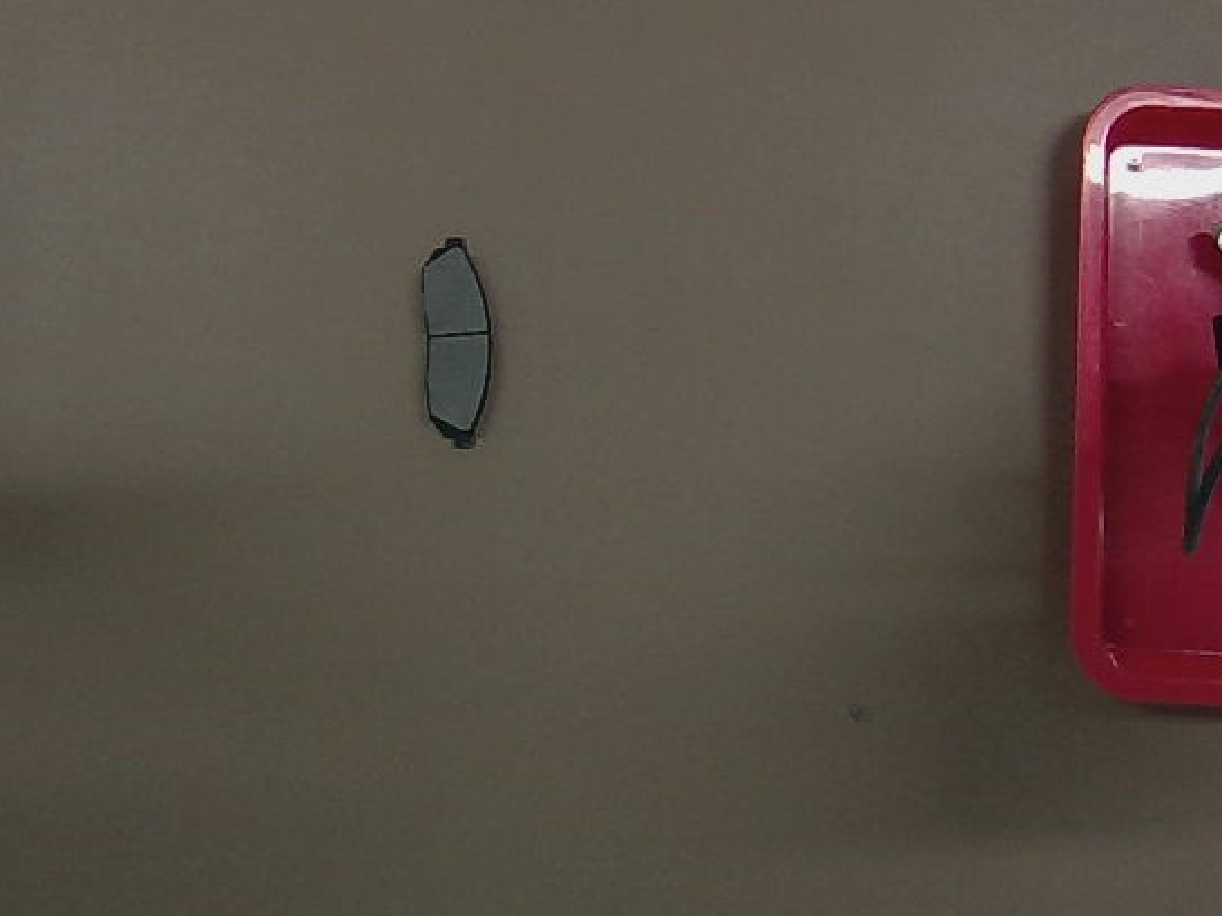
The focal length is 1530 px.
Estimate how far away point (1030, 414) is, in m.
0.850
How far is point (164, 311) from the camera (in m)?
0.856
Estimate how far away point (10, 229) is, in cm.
86.2
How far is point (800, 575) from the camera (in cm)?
84.3
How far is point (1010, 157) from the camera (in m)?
0.869
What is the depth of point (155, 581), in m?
0.843
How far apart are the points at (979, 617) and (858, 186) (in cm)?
24.9
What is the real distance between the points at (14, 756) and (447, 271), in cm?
35.3
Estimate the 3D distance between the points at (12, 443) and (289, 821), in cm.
25.8
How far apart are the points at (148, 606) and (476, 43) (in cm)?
36.5
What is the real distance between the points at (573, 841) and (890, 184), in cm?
40.4
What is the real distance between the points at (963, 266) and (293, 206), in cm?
37.9
